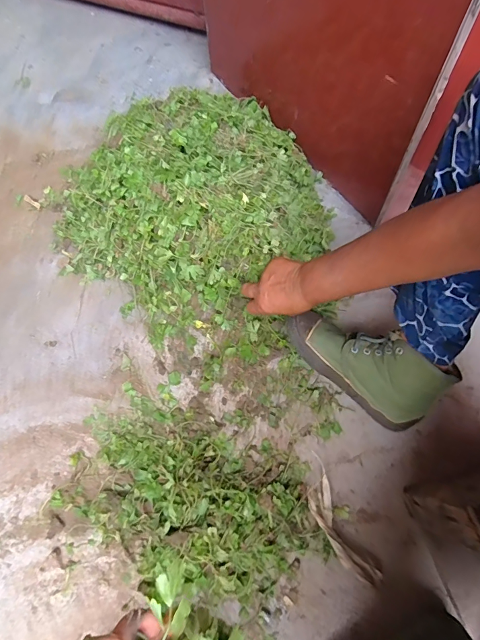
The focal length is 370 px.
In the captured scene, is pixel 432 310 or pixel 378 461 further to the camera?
pixel 378 461

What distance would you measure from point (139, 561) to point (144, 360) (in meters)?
0.281

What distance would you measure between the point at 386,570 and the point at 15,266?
0.765 meters

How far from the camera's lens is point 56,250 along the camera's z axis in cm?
68.1

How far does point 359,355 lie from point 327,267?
0.513ft

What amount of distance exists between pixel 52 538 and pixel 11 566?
2.40 inches

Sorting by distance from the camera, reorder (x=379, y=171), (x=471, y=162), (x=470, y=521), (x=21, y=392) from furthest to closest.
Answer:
(x=379, y=171) → (x=21, y=392) → (x=470, y=521) → (x=471, y=162)

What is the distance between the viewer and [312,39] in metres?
0.755

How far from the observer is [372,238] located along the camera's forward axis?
39.2 centimetres

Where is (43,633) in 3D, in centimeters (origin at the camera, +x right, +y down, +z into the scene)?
(-25.5, 40.7, 48.6)

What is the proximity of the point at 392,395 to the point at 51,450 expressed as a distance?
0.502 metres

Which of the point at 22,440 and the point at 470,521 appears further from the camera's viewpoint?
the point at 22,440

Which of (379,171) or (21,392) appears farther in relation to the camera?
(379,171)

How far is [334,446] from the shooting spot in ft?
1.887

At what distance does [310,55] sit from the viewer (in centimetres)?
73.3

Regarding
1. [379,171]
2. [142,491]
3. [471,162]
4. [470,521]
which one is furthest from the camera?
[379,171]

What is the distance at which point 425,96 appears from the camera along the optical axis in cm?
69.5

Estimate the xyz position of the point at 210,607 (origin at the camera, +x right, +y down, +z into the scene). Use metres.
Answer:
(-0.039, 0.384, 0.500)

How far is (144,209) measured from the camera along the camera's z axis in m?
0.596

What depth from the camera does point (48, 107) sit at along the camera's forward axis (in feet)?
2.686

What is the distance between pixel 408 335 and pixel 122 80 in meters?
0.821

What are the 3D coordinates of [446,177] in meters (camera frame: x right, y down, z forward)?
(0.215, -0.149, 0.390)

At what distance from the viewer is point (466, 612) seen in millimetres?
503
